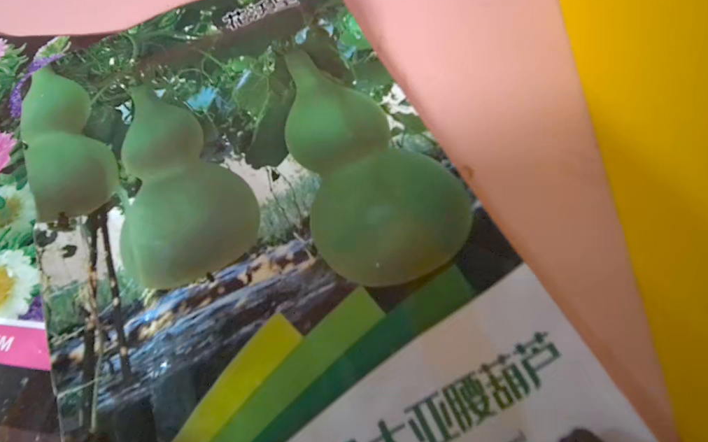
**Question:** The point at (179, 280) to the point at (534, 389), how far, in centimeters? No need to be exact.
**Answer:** It comes to 9 centimeters.

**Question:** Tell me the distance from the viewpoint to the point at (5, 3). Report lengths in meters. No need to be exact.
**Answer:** 0.19 meters.

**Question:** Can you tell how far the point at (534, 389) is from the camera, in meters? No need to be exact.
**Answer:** I'd estimate 0.11 meters.

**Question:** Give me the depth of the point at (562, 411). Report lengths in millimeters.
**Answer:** The point at (562, 411) sits about 110 millimeters away.

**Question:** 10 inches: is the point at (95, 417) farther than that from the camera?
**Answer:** No

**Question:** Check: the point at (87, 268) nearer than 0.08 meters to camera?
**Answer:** No

